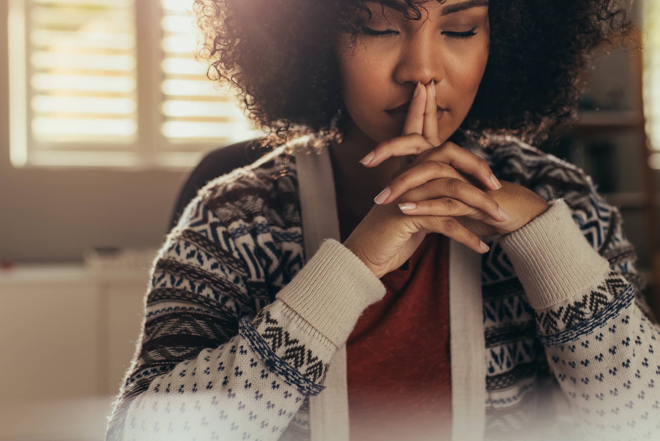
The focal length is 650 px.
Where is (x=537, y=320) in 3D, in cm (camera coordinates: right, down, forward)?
(22, 11, 70)

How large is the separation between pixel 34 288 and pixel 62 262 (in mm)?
421

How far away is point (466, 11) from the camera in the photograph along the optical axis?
0.71 metres

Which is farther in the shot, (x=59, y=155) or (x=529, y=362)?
(x=59, y=155)

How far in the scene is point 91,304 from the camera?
6.84ft

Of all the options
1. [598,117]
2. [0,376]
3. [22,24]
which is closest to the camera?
[0,376]

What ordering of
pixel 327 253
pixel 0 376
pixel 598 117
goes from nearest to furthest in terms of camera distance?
1. pixel 327 253
2. pixel 0 376
3. pixel 598 117

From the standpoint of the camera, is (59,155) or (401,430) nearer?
(401,430)

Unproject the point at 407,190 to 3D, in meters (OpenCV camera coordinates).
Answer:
(0.08, -0.03, 0.66)

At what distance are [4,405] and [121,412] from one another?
1632 mm

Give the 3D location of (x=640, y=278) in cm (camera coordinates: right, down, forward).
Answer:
(38, 7, 81)

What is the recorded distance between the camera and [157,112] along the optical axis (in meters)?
2.60

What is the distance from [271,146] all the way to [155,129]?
1.71 metres

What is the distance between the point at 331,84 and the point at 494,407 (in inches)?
18.0

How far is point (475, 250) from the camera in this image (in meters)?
0.73

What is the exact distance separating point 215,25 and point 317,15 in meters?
0.18

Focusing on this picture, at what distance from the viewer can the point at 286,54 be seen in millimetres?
835

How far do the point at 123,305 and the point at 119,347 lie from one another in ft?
0.44

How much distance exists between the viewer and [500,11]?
77 centimetres

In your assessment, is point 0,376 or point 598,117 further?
point 598,117

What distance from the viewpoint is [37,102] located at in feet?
8.09

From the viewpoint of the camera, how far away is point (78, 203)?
8.11ft

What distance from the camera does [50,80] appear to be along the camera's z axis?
2.47 metres
